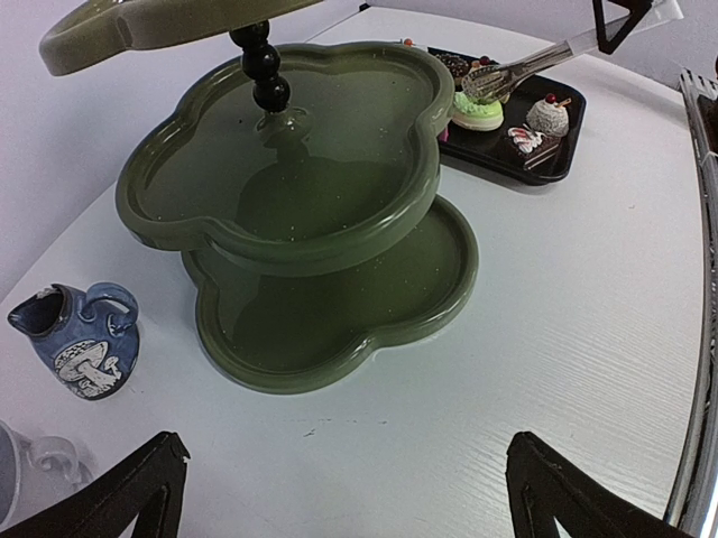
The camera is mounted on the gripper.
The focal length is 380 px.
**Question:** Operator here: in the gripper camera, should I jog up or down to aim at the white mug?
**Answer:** down

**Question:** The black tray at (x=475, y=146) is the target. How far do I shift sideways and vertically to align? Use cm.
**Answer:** right: 14.5 centimetres and up: 3.4 centimetres

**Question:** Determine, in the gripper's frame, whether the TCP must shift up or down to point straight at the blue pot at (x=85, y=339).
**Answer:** down

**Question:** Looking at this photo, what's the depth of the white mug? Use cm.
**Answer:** around 17.6 centimetres

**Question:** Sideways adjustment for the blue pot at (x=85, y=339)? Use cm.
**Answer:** left: 20.8 centimetres

